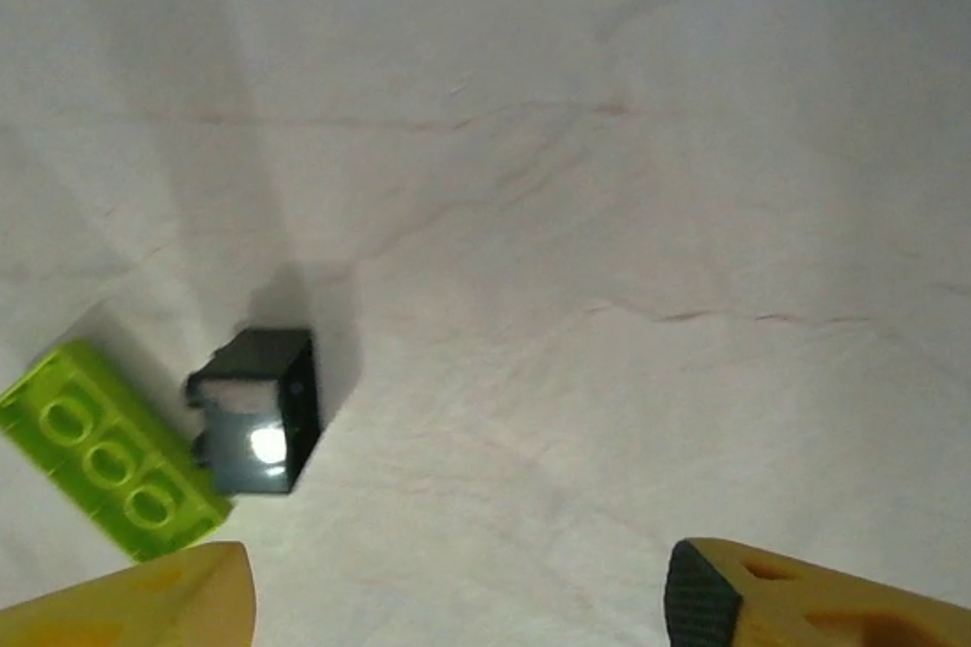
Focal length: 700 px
**If a cloth is pulled across the picture starting from the right edge, which gets covered first: the loose green brick near (107, 448) or the loose black brick near (257, 407)?
a) the loose black brick
b) the loose green brick**
a

**If the loose green brick near (107, 448) were pushed sideways until it fit snugly against the loose black brick near (257, 407), which way would it travel in the photo, left or right?
a) left
b) right**
b

